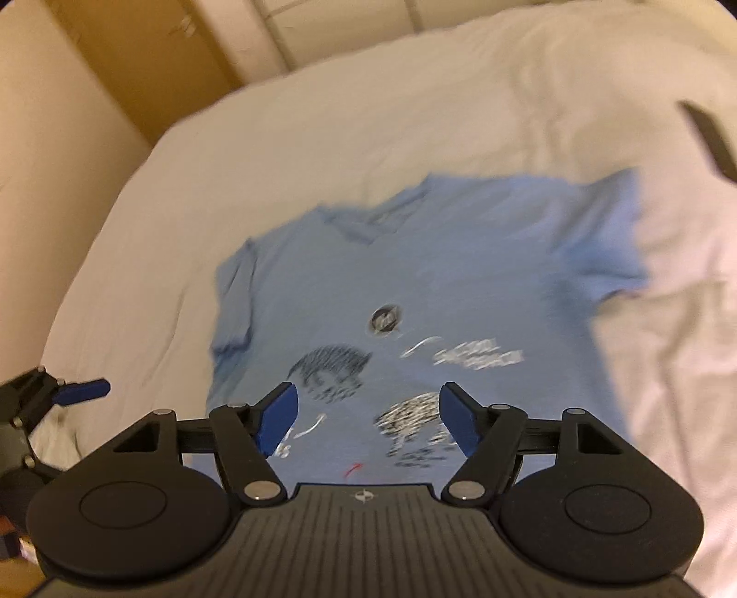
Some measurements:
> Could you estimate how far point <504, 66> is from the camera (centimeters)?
54.3 centimeters
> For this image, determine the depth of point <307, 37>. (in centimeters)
122.1 centimeters
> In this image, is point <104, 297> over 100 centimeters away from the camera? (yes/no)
no
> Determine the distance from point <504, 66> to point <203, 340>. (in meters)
0.783 meters
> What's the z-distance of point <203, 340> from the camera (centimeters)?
45.2 centimeters
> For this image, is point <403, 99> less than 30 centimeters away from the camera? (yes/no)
no
